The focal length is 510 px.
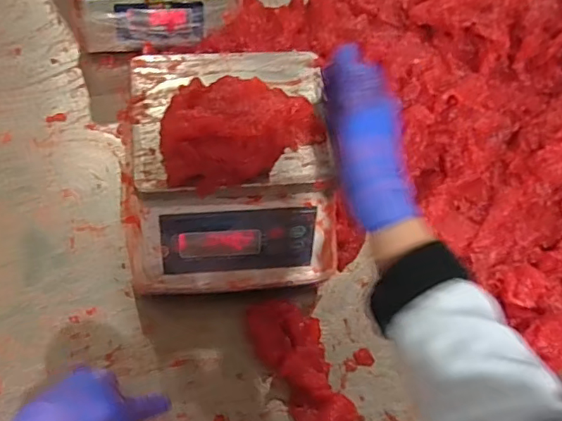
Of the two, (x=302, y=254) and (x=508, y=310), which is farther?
(x=508, y=310)

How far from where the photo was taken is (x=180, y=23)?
2.336 feet

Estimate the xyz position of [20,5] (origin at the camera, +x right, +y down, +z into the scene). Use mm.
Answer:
(-388, -302, 743)

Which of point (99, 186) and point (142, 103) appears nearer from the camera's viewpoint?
point (142, 103)

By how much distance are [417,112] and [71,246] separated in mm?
451

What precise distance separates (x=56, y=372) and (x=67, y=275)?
11.4 cm

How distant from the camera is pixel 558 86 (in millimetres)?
704

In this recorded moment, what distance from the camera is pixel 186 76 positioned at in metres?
0.55

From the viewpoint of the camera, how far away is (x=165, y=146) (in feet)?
1.58

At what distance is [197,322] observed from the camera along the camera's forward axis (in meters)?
0.57

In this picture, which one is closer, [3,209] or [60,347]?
[60,347]

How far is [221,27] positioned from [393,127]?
1.185ft

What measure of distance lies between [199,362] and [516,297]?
37.2 cm

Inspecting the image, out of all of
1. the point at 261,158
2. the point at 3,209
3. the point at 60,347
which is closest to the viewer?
the point at 261,158

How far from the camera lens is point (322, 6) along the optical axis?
767 mm

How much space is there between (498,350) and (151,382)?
0.34 m

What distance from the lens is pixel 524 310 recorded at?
0.63 meters

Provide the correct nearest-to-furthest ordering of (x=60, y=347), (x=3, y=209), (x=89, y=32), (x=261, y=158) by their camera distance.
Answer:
1. (x=261, y=158)
2. (x=60, y=347)
3. (x=3, y=209)
4. (x=89, y=32)

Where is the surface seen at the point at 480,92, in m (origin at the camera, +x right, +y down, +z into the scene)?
(0.242, -0.143, 0.689)

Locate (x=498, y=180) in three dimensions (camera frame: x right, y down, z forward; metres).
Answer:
(0.262, -0.033, 0.677)

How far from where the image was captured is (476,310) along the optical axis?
15.06 inches

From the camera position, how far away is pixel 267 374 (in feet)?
1.83

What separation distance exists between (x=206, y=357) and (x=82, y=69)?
0.44 m
